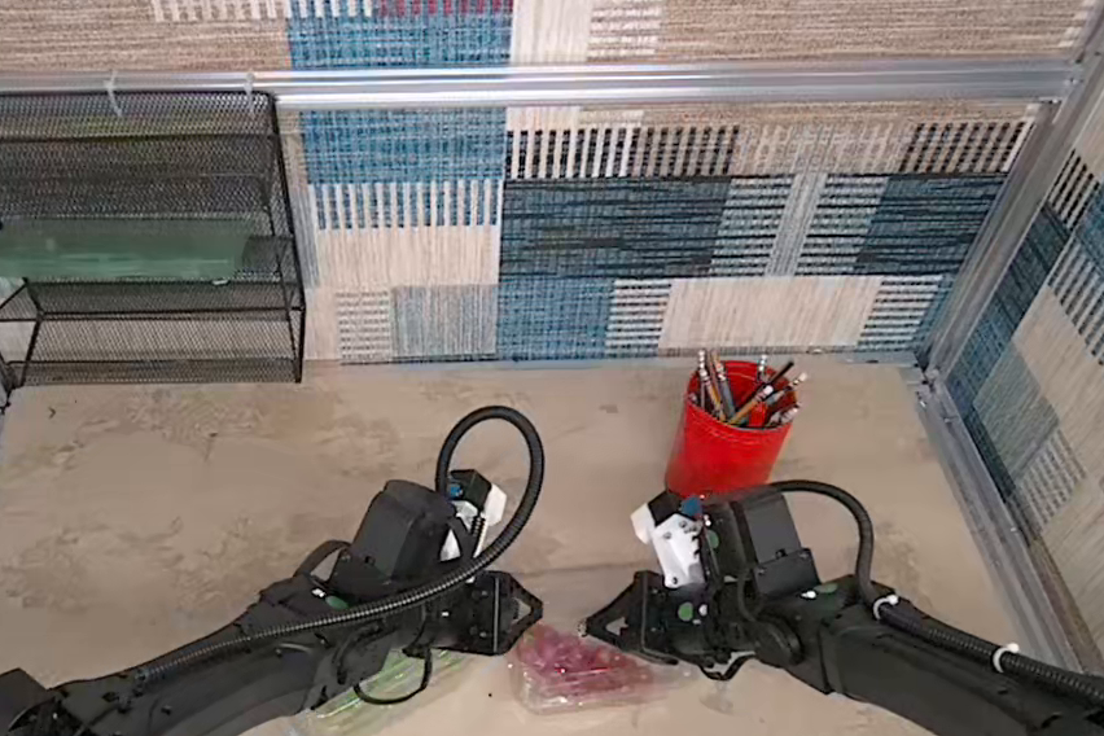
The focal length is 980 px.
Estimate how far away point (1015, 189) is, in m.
1.06
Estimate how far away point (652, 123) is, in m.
1.03
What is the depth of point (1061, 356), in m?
1.04
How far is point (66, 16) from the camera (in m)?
0.91
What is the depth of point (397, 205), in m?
1.10
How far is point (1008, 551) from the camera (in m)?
1.11
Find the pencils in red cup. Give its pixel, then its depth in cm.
(772, 401), 98.5 cm
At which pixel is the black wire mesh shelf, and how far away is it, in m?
(141, 241), 1.003 m
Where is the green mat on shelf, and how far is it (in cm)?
(31, 250), 99.3 cm
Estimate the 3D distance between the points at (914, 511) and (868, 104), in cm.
44.1
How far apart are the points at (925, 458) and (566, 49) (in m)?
0.62
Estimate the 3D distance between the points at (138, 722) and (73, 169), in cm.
74.0
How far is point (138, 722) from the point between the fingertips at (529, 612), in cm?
43.5
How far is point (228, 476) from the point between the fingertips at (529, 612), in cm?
44.1
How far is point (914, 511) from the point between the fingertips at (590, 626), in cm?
45.1
